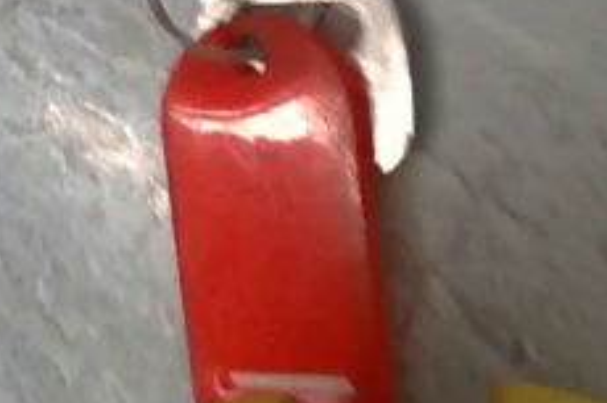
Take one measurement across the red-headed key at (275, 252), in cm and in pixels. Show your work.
Actual size ≈ 2.0 cm
Edge pixels: (181, 262), (375, 243)
Size in the image = √((375 − 181)² + (262 − 243)²) = 195 px
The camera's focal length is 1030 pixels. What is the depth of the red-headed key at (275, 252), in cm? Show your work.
Distance = focal length × actual size / size in the image = 1030 × 2.0 / 195 = 10.6 cm
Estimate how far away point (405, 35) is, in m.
0.101
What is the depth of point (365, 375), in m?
0.098
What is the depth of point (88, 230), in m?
0.113
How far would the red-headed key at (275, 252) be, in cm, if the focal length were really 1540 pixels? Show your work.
Distance = focal length × actual size / size in the image = 1540 × 2.0 / 195 = 15.8 cm
